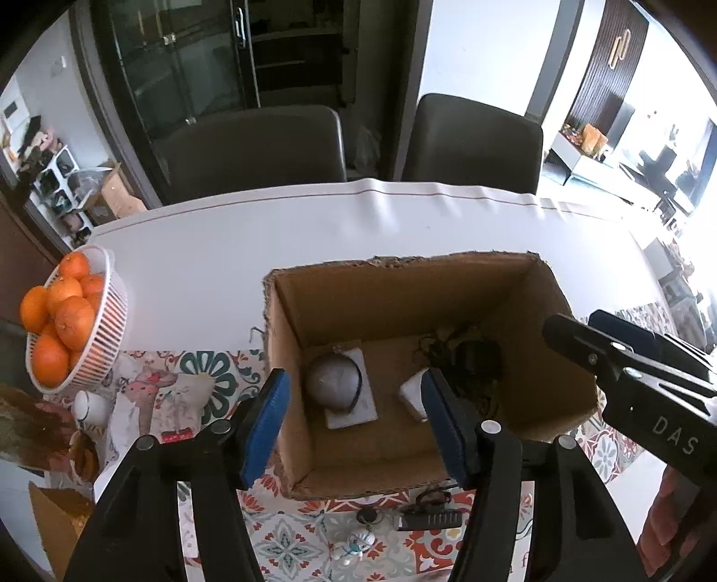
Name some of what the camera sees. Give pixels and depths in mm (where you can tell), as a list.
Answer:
- open cardboard box [403, 287]: 218 mm
- black key fob [430, 519]: 207 mm
- white cube charger [413, 393]: 262 mm
- small white cup [90, 408]
- white card [364, 399]: 259 mm

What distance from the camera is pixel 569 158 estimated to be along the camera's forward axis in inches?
63.77

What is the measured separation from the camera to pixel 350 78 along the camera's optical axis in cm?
103.2

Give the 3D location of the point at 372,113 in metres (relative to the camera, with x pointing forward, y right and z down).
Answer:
(1.223, 0.093, -1.028)

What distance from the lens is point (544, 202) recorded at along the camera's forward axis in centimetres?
47.8

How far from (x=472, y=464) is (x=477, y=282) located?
0.618 ft

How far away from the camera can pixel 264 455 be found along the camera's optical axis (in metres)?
0.08

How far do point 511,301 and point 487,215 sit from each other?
0.25m

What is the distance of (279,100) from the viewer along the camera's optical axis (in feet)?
5.08

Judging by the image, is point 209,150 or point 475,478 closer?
point 475,478

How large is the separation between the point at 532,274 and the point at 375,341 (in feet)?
0.61

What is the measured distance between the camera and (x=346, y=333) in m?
0.28

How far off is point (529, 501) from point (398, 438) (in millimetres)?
207

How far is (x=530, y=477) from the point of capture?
0.197 feet

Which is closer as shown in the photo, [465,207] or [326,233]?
[326,233]

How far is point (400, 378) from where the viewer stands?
0.971 feet

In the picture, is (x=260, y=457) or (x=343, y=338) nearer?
(x=260, y=457)

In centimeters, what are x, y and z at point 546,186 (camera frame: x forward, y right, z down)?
(177.1, 163.1, -100.2)
